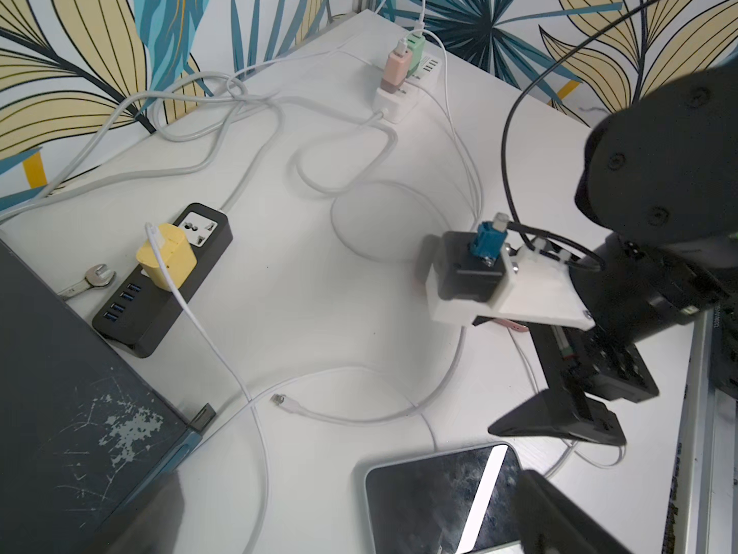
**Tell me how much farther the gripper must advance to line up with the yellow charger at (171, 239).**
0.231 m.

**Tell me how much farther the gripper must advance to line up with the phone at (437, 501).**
0.122 m.

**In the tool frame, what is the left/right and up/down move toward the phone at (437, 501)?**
Right: 0.077 m and down: 0.193 m.

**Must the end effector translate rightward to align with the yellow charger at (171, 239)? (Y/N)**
N.

